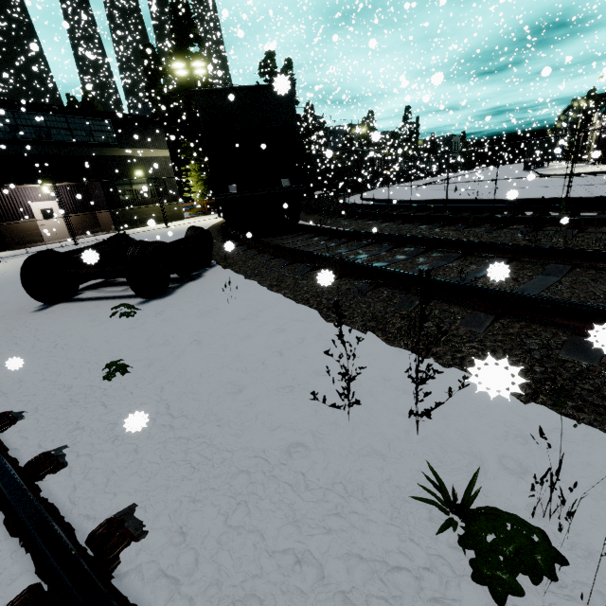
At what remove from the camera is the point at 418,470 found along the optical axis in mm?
1698

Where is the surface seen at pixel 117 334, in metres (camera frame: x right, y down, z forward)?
(-2.45, 0.42, 4.02)

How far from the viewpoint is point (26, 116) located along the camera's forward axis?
17.5 metres

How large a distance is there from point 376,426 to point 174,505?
1.25 metres

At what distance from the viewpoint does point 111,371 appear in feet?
10.1

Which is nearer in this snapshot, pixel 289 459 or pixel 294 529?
pixel 294 529

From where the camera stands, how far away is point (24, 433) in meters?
2.15

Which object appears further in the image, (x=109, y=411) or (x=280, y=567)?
(x=109, y=411)

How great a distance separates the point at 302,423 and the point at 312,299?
2.39 meters

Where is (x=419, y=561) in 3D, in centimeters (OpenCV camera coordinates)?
(49, 107, 126)

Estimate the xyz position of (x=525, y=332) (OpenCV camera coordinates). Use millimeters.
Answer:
(1968, 264, 2686)

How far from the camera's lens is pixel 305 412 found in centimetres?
223

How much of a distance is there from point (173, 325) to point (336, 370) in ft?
8.21

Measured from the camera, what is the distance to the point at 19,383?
285 centimetres

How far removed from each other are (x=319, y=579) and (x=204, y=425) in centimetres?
129

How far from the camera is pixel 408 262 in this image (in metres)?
5.32

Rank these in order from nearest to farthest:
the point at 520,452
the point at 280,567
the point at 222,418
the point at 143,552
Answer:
the point at 280,567 < the point at 143,552 < the point at 520,452 < the point at 222,418

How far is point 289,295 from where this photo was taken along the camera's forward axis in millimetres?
4652

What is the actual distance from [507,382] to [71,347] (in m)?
4.54

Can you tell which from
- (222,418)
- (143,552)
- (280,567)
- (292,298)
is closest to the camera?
(280,567)

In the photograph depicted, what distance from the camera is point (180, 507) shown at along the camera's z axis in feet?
5.01

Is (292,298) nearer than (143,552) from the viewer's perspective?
No

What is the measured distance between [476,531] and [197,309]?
4136 mm
